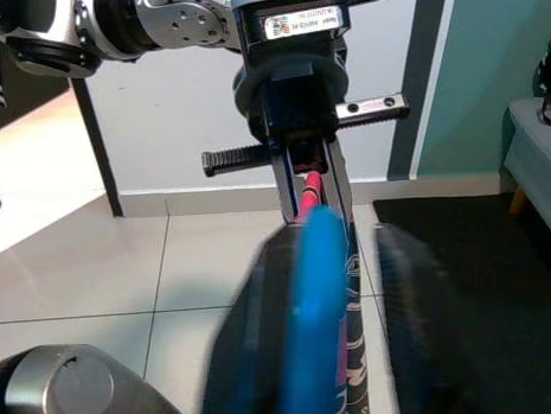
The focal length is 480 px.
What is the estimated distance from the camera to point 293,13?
0.220 meters

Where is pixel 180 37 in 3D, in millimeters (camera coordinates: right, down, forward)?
(-65, -117, 325)

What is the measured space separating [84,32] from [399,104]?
0.226 m

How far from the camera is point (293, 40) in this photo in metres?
0.224

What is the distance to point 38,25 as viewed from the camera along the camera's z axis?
32.9 cm

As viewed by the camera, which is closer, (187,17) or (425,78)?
(187,17)

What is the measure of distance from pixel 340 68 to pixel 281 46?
33mm

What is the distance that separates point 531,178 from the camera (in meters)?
1.183

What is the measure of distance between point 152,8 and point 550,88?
1130 millimetres

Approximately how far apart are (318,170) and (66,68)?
222 millimetres

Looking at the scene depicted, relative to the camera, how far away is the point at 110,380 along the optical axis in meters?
0.427

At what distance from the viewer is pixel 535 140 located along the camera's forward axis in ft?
3.640

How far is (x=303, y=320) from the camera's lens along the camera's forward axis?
0.255 feet

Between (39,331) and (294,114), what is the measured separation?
118.1 centimetres

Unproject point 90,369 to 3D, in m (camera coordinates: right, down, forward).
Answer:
(-0.155, 0.136, 0.419)

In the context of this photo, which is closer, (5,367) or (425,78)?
(5,367)

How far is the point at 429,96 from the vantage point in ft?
4.031

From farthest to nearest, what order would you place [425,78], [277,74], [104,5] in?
[425,78]
[104,5]
[277,74]

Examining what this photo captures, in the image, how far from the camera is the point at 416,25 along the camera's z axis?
1.098m

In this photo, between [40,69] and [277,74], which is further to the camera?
[40,69]

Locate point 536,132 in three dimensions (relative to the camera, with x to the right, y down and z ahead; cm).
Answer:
(63.0, -18.0, 111.7)

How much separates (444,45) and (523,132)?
0.963ft

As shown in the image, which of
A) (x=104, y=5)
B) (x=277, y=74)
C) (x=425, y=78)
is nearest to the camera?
(x=277, y=74)
